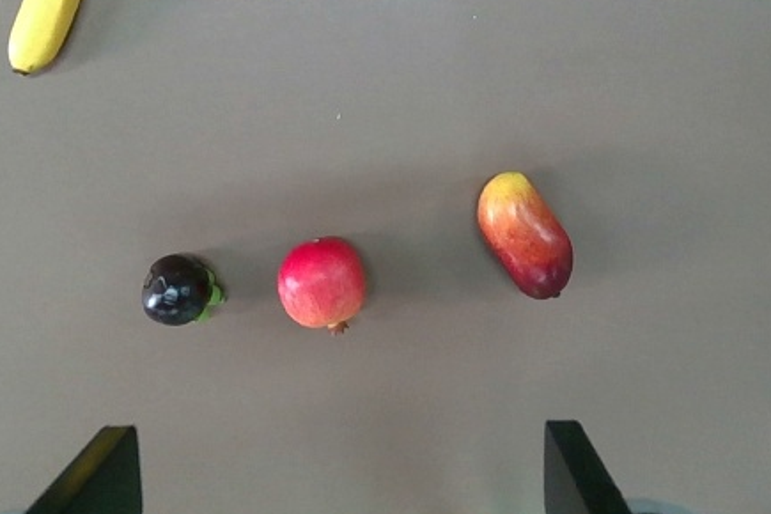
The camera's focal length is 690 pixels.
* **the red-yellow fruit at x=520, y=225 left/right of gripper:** right
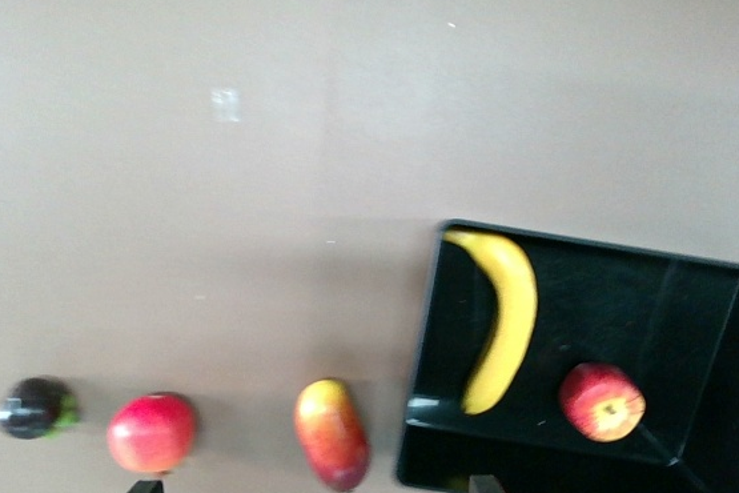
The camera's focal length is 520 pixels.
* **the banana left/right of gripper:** right
